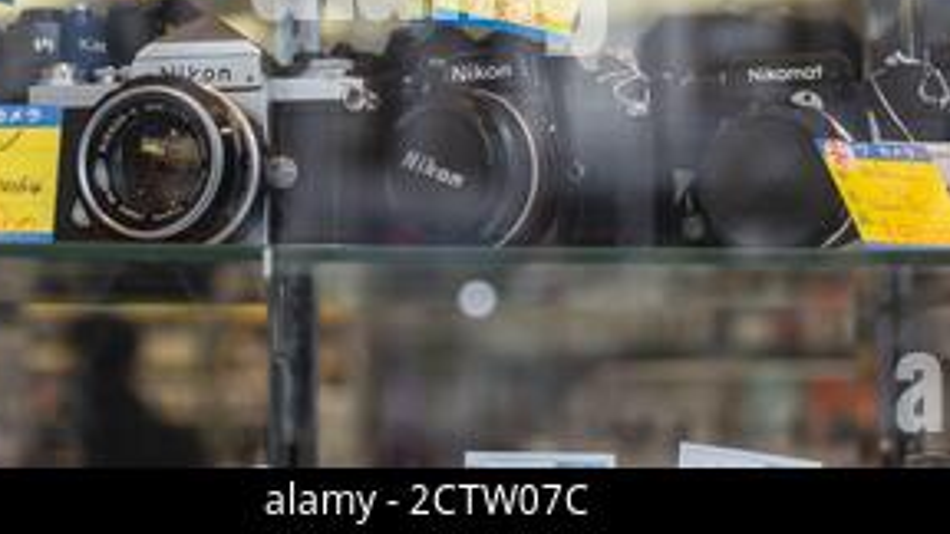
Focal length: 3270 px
the black nikon slr camera at (466, 146) size along longest axis = 0.15m
estimated depth of the black nikon slr camera at (466, 146) = 1.27m
the camera lens barrel at (466, 173) measured width = 0.06m
estimated 3D distance, the black nikon slr camera at (466, 146) to the camera lens barrel at (466, 173) = 0.01m
